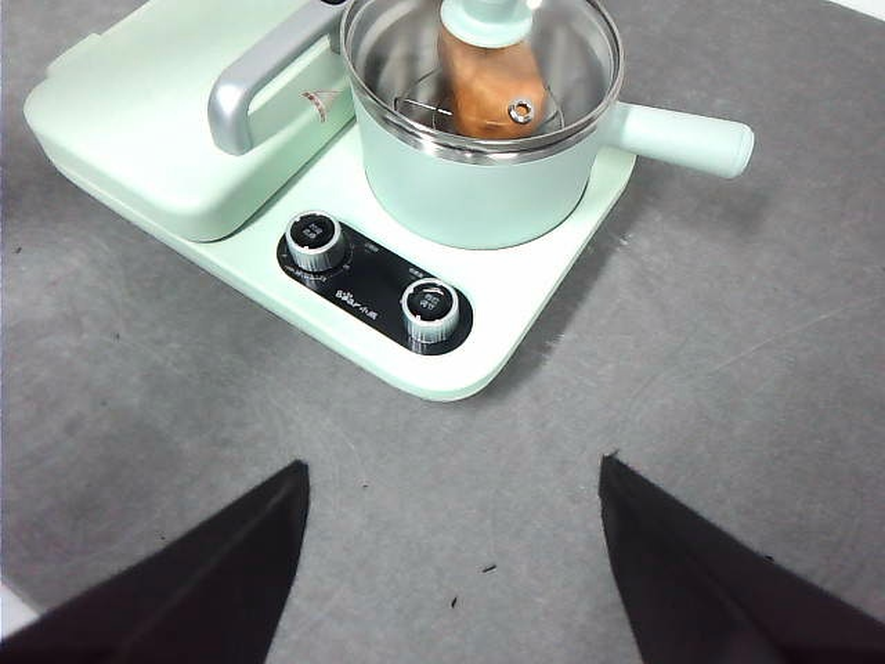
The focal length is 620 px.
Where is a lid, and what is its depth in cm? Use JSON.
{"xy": [477, 82], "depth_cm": 35.2}
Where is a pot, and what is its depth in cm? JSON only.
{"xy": [468, 192], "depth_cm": 34.6}
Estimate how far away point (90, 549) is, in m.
0.358
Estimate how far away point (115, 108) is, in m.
0.391
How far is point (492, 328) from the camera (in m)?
0.370
